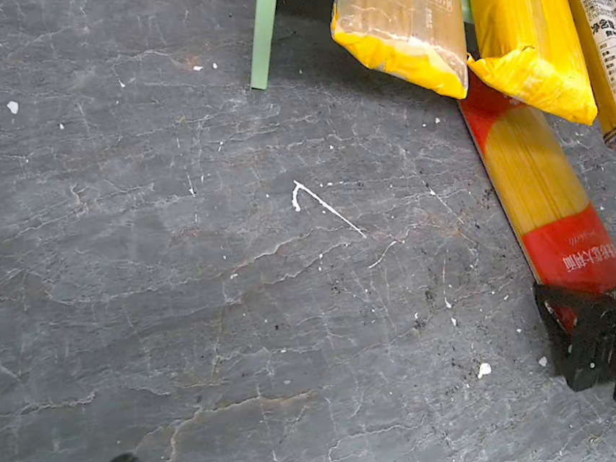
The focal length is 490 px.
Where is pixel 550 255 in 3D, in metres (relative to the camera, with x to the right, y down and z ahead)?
(0.202, 0.019, 0.377)

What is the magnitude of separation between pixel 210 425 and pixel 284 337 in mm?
65

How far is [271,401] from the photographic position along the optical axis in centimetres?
31.6

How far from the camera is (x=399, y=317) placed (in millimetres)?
352

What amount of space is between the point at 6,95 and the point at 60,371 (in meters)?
0.195

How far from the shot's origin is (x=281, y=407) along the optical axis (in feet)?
1.035

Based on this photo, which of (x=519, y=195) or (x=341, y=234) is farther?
(x=519, y=195)

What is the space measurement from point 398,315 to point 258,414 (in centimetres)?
11.5

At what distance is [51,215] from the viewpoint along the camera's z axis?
0.349 m

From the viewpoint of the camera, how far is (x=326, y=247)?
368mm

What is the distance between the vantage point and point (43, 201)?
1.156ft

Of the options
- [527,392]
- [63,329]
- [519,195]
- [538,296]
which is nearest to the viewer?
[63,329]

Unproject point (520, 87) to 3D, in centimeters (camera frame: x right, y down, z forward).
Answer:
(12.9, -8.2, 27.5)

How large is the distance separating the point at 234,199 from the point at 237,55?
13.6cm

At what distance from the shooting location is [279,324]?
33.8cm

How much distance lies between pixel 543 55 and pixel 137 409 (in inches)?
12.04

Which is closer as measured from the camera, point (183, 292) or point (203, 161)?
point (183, 292)

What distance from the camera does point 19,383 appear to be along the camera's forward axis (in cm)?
30.4

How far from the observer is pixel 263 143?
0.401 m

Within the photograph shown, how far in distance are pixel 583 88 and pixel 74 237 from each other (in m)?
0.335

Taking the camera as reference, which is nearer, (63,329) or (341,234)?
(63,329)

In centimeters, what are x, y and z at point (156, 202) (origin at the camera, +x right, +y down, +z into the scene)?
(-10.2, -2.0, 36.4)

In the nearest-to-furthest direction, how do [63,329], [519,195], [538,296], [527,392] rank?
[63,329]
[527,392]
[538,296]
[519,195]
